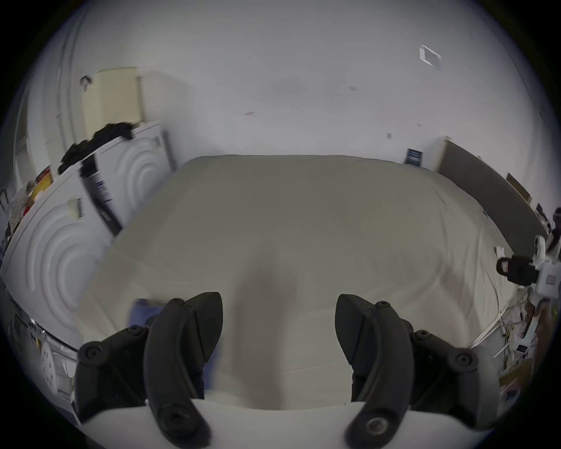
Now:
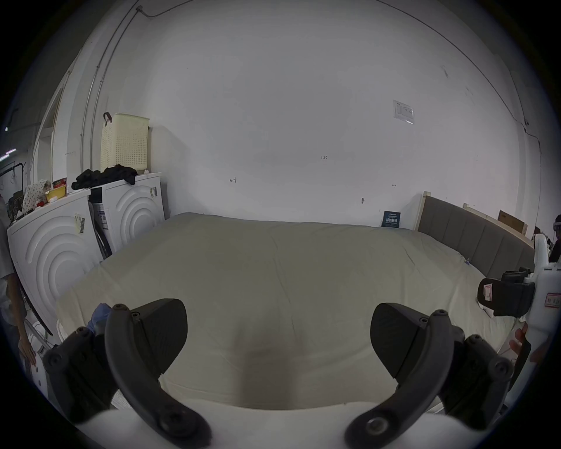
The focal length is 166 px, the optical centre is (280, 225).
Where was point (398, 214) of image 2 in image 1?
[420, 153]
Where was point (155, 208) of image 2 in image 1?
[160, 161]
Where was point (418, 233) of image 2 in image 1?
[439, 175]
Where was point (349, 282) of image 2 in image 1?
[405, 218]
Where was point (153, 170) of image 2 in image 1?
[150, 120]
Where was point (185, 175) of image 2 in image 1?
[189, 116]
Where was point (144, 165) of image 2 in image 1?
[139, 117]
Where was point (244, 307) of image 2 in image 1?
[324, 252]
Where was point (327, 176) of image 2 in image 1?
[355, 107]
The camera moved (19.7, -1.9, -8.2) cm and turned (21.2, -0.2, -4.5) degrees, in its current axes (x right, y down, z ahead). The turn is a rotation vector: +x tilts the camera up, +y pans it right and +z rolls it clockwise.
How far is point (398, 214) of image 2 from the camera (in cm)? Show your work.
Match in image 1: (420, 153)
Lens distortion: too large to triangulate
Depth ≈ 116.3 cm
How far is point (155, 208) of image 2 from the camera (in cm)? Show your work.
Match in image 1: (160, 161)
Lens distortion: too large to triangulate
Depth ≈ 101.9 cm
